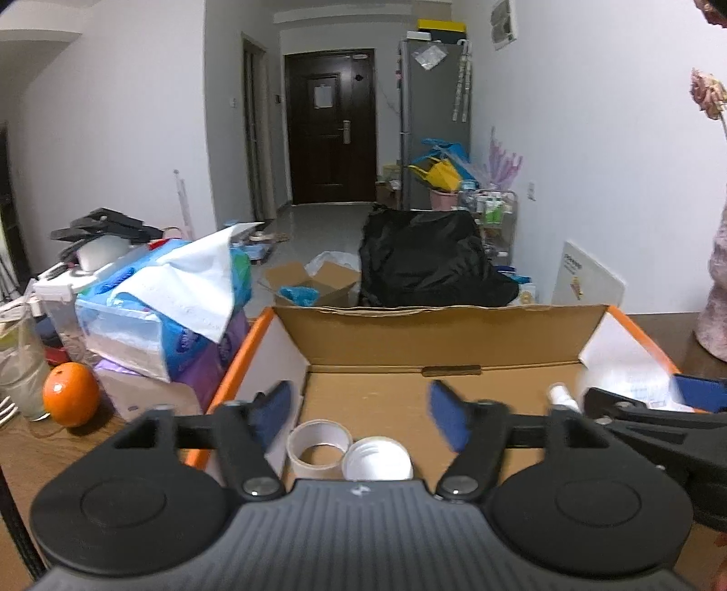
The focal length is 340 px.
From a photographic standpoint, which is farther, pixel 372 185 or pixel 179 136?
pixel 372 185

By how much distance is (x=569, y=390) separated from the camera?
0.27 meters

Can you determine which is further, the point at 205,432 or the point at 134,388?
the point at 134,388

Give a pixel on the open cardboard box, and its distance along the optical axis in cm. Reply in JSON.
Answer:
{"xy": [436, 328], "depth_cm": 29.3}

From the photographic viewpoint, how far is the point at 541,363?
306mm

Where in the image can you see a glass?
(18,368)

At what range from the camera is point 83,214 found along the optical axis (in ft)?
7.38

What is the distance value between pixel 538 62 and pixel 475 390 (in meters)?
1.69

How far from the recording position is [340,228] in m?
3.37

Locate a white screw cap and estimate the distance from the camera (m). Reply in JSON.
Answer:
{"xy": [377, 462], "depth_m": 0.204}

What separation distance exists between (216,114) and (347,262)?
62.84 inches

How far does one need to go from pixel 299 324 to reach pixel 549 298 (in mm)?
1402

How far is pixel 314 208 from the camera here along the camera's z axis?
13.696ft

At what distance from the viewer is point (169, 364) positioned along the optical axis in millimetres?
202

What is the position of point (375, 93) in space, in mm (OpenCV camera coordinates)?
(181, -2676, 3747)

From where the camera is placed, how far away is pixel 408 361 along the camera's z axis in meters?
0.31

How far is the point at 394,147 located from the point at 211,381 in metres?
4.40

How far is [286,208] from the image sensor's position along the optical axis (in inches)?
165.94

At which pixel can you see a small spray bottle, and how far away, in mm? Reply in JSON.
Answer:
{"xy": [561, 396], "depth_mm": 236}

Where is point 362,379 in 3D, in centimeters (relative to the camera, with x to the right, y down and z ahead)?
(0.1, 6.9, 30.6)

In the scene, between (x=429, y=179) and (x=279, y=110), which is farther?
(x=279, y=110)
